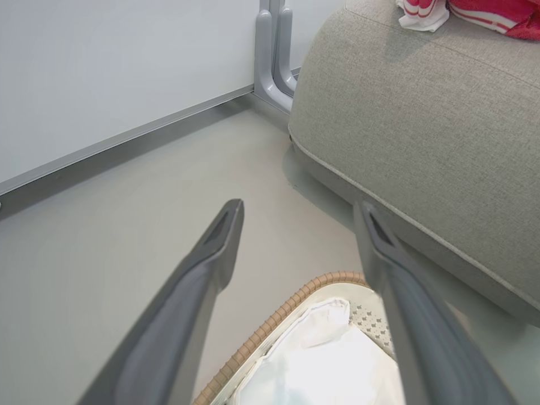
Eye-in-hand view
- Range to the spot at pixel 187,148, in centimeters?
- 55.6 centimeters
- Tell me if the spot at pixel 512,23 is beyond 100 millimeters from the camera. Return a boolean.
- true
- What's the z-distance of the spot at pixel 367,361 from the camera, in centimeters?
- 27.8 centimeters
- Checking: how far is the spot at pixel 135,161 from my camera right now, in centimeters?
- 51.8 centimeters
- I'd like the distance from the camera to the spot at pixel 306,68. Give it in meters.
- 0.384 meters
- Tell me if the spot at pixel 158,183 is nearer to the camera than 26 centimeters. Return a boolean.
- false
